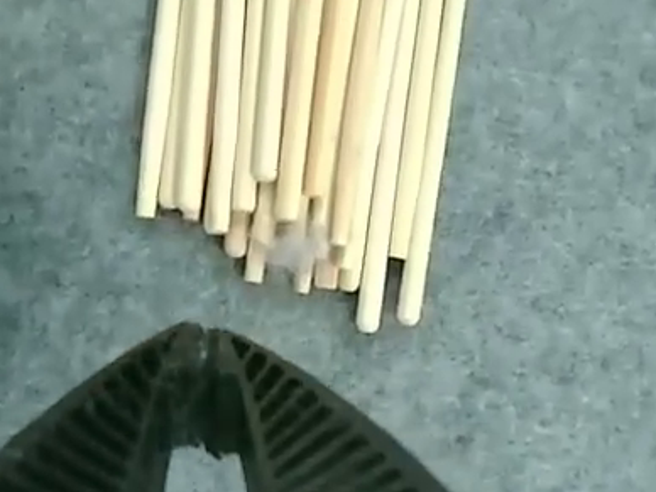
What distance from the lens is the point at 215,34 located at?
0.591ft

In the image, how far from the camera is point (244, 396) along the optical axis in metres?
0.114

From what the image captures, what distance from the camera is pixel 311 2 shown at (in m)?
0.180

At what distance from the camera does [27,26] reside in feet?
0.593

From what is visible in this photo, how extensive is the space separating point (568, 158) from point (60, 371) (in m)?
0.139

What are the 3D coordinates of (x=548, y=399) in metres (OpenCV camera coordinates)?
(0.054, 0.038, 0.197)

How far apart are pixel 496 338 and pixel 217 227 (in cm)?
7.5

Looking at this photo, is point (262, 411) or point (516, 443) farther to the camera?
point (516, 443)

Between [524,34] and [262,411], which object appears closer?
[262,411]

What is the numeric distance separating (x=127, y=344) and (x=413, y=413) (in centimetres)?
7.1

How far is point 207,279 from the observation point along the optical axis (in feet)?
0.603

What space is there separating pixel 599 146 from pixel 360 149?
68 millimetres

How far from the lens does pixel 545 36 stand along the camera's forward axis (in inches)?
8.15

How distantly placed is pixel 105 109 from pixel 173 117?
1.8cm

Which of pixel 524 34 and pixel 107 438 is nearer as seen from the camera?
pixel 107 438

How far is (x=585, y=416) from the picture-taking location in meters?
0.198

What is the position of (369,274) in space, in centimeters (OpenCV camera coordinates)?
(1.0, 0.7, 18.7)

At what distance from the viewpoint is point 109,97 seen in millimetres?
183

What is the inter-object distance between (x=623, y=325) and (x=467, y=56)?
79mm

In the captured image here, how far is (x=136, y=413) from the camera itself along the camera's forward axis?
0.107 meters

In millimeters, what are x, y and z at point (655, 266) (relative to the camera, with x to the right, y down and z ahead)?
(84, 5, 206)
